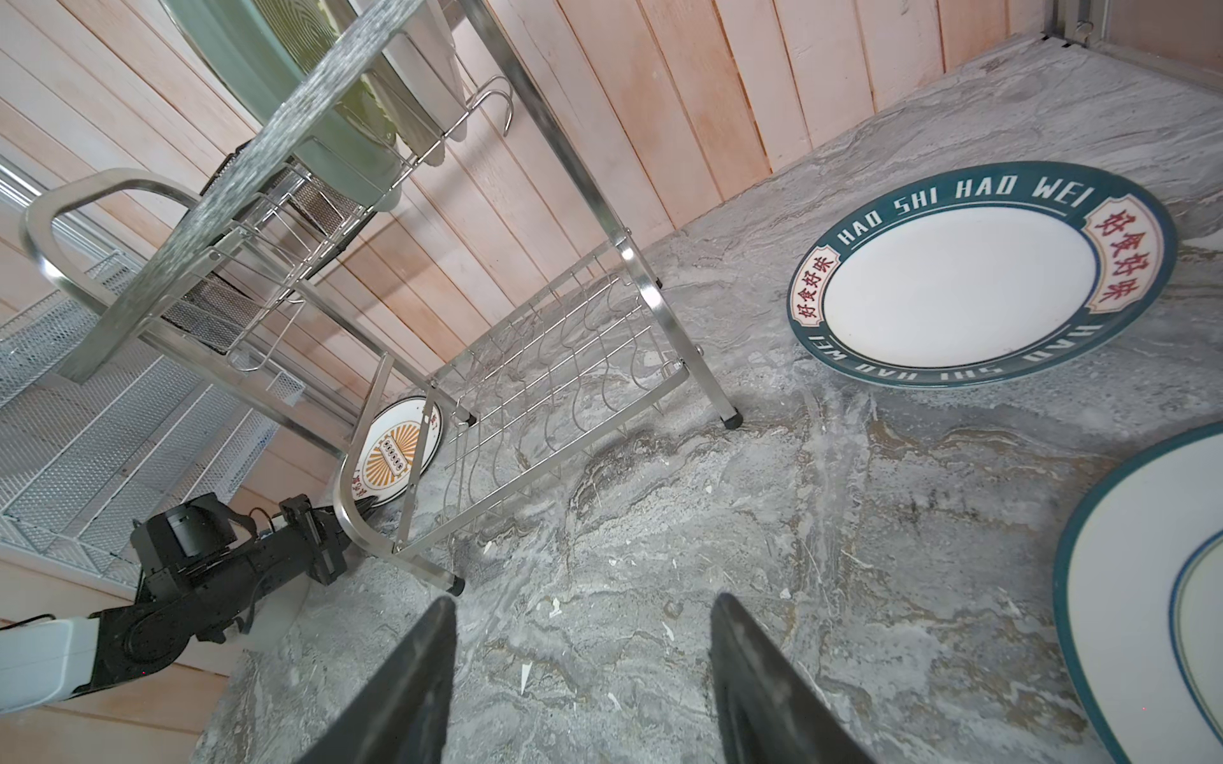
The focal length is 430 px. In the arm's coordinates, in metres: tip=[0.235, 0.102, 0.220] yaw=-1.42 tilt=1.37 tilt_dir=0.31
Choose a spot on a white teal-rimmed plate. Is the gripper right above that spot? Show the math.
White teal-rimmed plate: at (995, 266)
Going straight down, the gripper lands at: (831, 763)
Error right in the image ~ 0.211 m
Error up in the image ~ 0.230 m
Image right, in the arm's axes = (cos(yaw), sin(yaw)) = (cos(-1.42), sin(-1.42)) = (0.150, -0.989)
Image up, in the arm's axes = (-sin(yaw), cos(yaw)) = (0.989, 0.150)
Move = error right * image right + error up * image up = 0.211 * (0.150, -0.989) + 0.230 * (0.989, 0.150) = (0.259, -0.174) m
New position = tip + move = (0.235, 0.102) + (0.259, -0.174) = (0.494, -0.072) m
Distance to move = sqrt(0.259**2 + (-0.174)**2) = 0.312 m
Lined up (within 0.02 m)? 0.312 >= 0.02, so no
